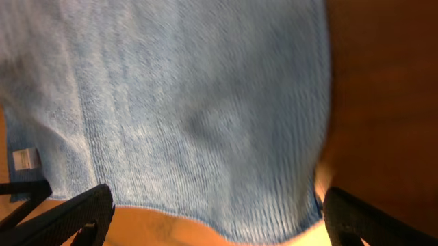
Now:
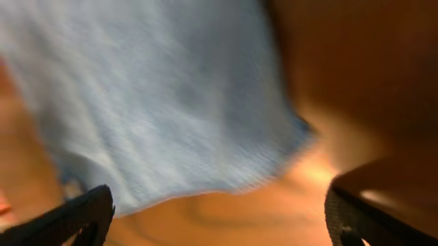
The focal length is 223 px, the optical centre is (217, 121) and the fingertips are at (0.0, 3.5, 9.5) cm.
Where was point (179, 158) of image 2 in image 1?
[170, 177]
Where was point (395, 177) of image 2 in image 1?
out of view
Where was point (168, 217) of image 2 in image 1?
[132, 224]
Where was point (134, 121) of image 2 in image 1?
[131, 121]
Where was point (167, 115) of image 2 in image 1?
[173, 132]
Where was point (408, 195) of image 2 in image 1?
out of view
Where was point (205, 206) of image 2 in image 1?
[182, 230]
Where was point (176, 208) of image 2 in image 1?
[145, 219]
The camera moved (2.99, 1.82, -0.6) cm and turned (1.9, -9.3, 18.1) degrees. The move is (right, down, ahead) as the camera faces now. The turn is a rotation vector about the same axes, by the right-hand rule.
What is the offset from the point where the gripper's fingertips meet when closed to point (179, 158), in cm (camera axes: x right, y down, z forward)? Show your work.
Same point in image 1: (170, 177)
Lens distortion: small
With the camera's turn undone = (170, 177) rotated by (-1.9, 9.3, -18.1) degrees = (227, 190)
Disparity in x = 227 - 179 = 48 px
Pixels from centre = 227 - 217 = 10 px
Depth = (focal length * move right - pixels from centre * move ahead) / disparity = (223 * 2.99 - 10 * (-0.6)) / 48 = (666.77 - (-6)) / 48 = 672.77 / 48 = 14.0 cm
Right of the camera = (x - centre x) * depth / focal length = (179 - 217) * 14.0 / 223 = -2.4 cm
Down from the camera = (y - centre y) * depth / focal length = (158 - 121) * 14.0 / 223 = 2.3 cm
Offset = (right, down, depth) - fingertips = (-2.4, 2.3, 14.0) - (0.0, 3.5, 9.5) = (-2.4, -1.2, 4.5) cm
Between the fingers? no
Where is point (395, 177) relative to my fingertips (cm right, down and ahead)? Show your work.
Same point in image 1: out of view, so can't triangulate
Depth: about 7.8 cm
Right of the camera = (x - centre x) * depth / focal length = (395 - 217) * 7.8 / 223 = 6.2 cm
Down from the camera = (y - centre y) * depth / focal length = (177 - 121) * 7.8 / 223 = 2.0 cm
Offset = (right, down, depth) - fingertips = (6.2, 2.0, 7.8) - (0.0, 3.5, 9.5) = (6.2, -1.5, -1.7) cm
Between the fingers? no
